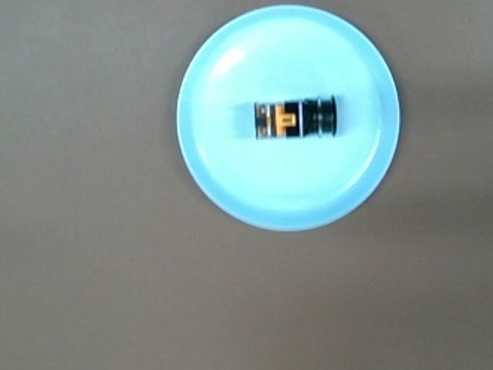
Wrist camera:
Considering the location of the switch near 294,118, what displacement along the camera's left/right, up/down and forward/back would the plate near 285,193 need to reach it? Use mm. 7 millimeters right, 59 millimeters up and 47 millimeters back
Is the plate near 285,193 narrow enough to grasp if the fingers open to 80 millimeters? No
